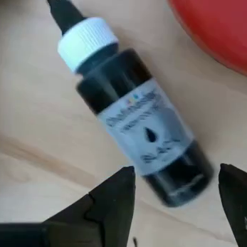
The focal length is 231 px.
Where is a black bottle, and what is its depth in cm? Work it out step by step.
Location: (137, 135)
Endpoints: (97, 117), (152, 76)
Apparent size = sqrt((152 - 97)^2 + (117 - 76)^2) = 69 px
Actual size ≈ 3.1 cm
Depth = focal length * actual size / apparent size = 231 * 3.1 / 69 = 10.4 cm
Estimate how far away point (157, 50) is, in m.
0.120
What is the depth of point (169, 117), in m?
0.101
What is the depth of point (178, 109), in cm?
12.8
